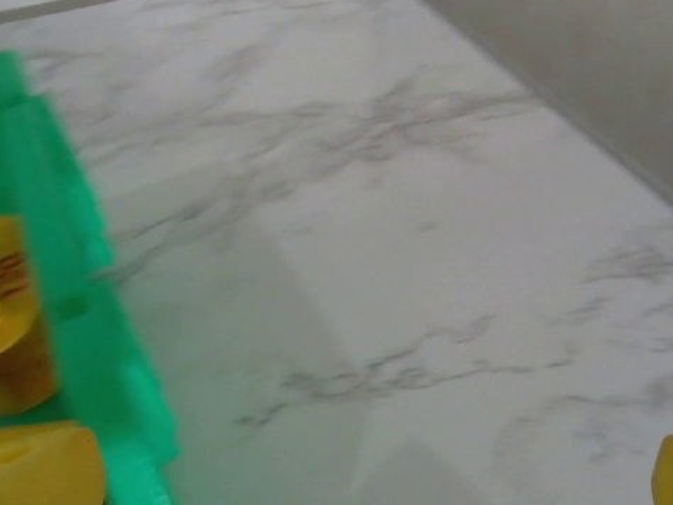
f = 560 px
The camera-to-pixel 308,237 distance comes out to 0.240 m.
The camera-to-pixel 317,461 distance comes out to 0.176 m.
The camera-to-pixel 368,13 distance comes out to 0.375 m.
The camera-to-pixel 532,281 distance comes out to 0.217 m.
